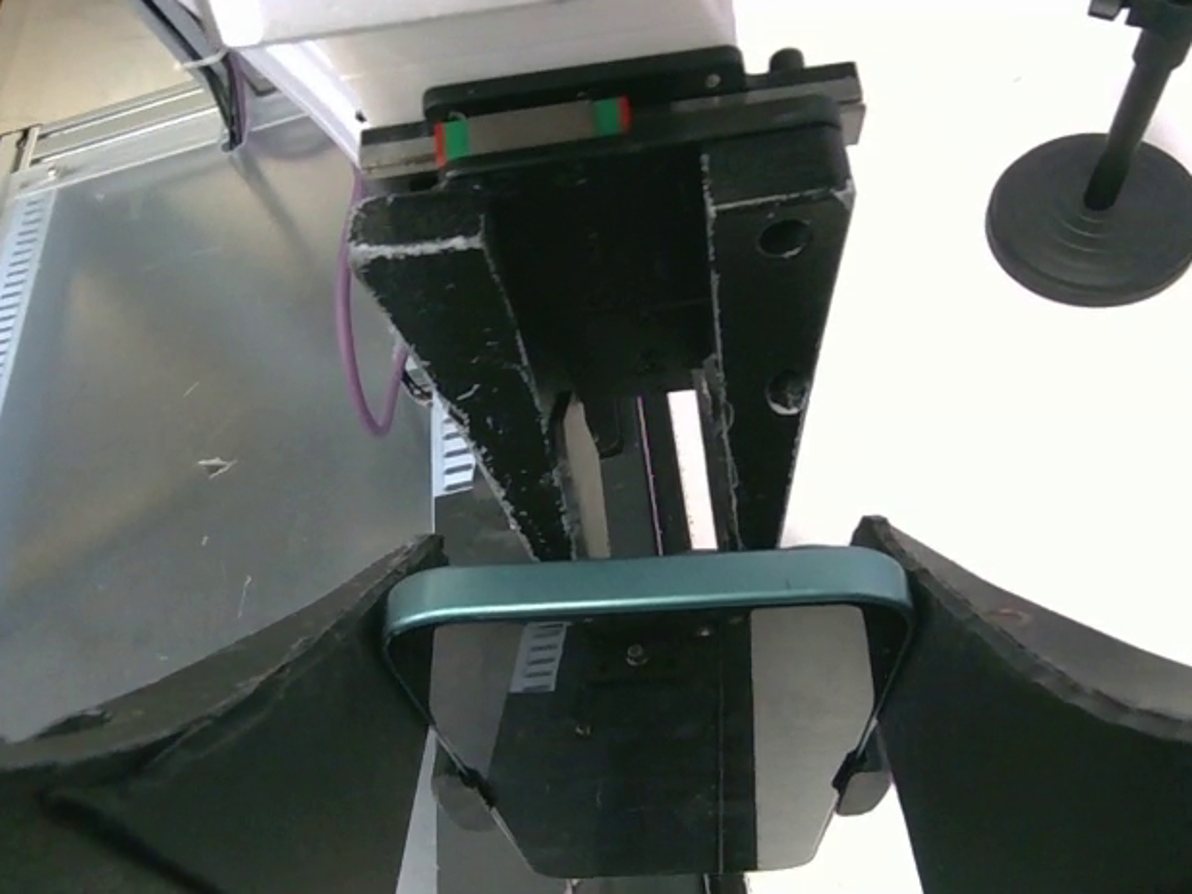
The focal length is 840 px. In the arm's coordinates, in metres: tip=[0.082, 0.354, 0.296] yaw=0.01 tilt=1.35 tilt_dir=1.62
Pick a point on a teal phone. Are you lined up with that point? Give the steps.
Teal phone: at (652, 692)
Going straight down, the gripper lands at: (777, 736)
Gap right in the image ~ 0.003 m
Gap up in the image ~ -0.029 m (measured in the arm's xy plane; from this camera angle, the point appears above the landing spot)
Image right, in the arm's axes = (cos(yaw), sin(yaw)) = (cos(0.01), sin(0.01)) = (1.000, 0.010)
Image up, in the arm's axes = (-sin(yaw), cos(yaw)) = (-0.010, 1.000)
Move = gap right * image right + gap up * image up = 0.003 * (1.000, 0.010) + (-0.029) * (-0.010, 1.000) = (0.003, -0.029) m
Target = tip + move = (0.082, 0.354) + (0.003, -0.029) = (0.085, 0.325) m
Length of the move = sqrt(0.003**2 + (-0.029)**2) = 0.029 m
Lined up (within 0.02 m)? 0.029 >= 0.02, so no
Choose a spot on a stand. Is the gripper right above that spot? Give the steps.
Stand: at (1096, 217)
Going straight down, the gripper lands at: (777, 736)
Gap right in the image ~ 0.195 m
Gap up in the image ~ 0.262 m
Image right, in the arm's axes = (cos(yaw), sin(yaw)) = (cos(0.01), sin(0.01)) = (1.000, 0.010)
Image up, in the arm's axes = (-sin(yaw), cos(yaw)) = (-0.010, 1.000)
Move = gap right * image right + gap up * image up = 0.195 * (1.000, 0.010) + 0.262 * (-0.010, 1.000) = (0.192, 0.264) m
Target = tip + move = (0.082, 0.354) + (0.192, 0.264) = (0.274, 0.618) m
Length of the move = sqrt(0.192**2 + 0.264**2) = 0.326 m
Lined up (within 0.02 m)? 0.326 >= 0.02, so no
